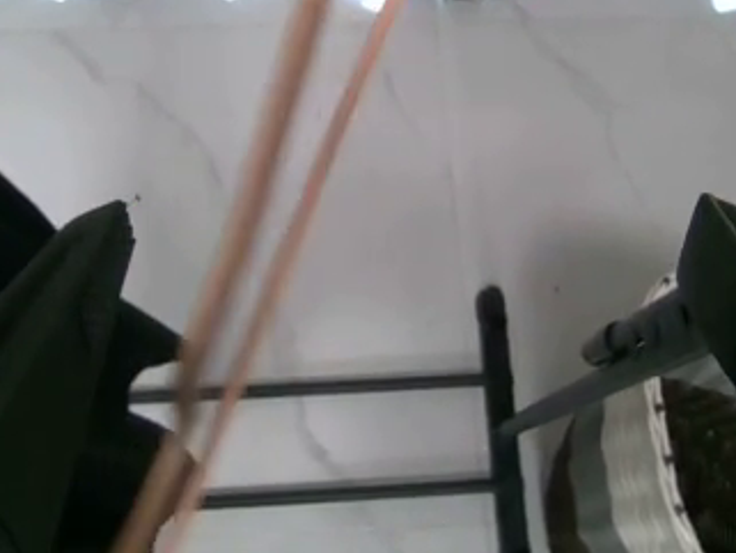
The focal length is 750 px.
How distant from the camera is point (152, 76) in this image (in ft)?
3.873

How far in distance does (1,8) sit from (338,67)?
570mm

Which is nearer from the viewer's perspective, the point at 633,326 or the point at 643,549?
the point at 633,326

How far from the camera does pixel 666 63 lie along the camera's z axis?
48.70 inches

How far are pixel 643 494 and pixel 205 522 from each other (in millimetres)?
594

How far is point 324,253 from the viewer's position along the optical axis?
3.652 ft

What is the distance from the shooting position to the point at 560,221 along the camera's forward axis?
1.147 m

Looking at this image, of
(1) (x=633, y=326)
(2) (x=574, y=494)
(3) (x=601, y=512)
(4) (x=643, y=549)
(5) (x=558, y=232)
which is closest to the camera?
(1) (x=633, y=326)

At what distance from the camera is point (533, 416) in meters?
0.846

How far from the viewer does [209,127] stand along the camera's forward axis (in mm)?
1162

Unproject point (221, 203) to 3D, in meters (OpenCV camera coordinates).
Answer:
(-0.223, -0.112, 1.127)

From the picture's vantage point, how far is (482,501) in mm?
1027

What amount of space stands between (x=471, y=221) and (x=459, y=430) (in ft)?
1.022

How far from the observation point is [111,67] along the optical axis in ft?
3.871

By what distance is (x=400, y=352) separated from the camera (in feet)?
3.530

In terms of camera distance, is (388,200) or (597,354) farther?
(388,200)

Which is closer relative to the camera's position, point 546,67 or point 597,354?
point 597,354

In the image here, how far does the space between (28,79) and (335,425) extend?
28.89 inches

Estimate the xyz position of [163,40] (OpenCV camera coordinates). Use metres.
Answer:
(-0.335, -0.388, 1.198)

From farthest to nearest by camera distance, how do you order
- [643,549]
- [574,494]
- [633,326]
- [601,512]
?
[574,494]
[601,512]
[643,549]
[633,326]

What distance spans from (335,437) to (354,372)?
9.2 cm

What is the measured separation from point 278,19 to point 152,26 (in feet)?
0.683

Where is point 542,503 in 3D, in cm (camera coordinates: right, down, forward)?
(23.3, 30.3, 101.5)
